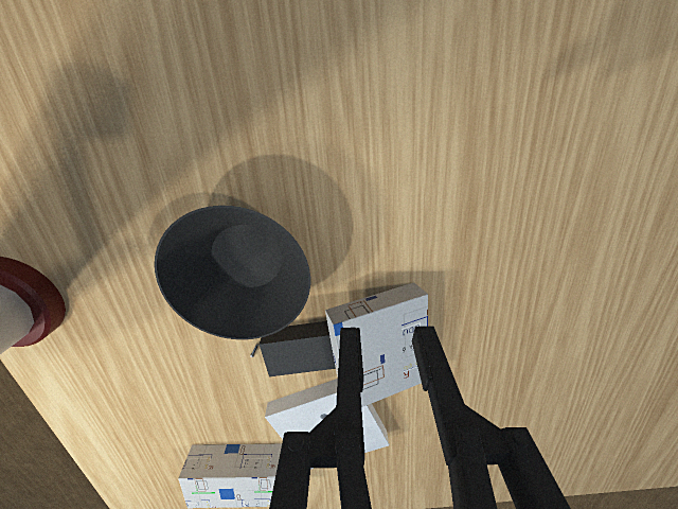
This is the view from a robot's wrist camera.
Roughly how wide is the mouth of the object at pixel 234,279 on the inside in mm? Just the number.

117

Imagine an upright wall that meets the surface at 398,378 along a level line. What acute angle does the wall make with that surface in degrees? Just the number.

73

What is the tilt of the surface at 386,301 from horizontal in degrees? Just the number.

89

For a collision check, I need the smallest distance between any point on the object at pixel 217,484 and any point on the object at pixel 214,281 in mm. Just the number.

211

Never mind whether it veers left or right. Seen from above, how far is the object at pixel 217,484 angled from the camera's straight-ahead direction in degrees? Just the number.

83

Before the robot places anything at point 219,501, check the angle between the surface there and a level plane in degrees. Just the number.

0

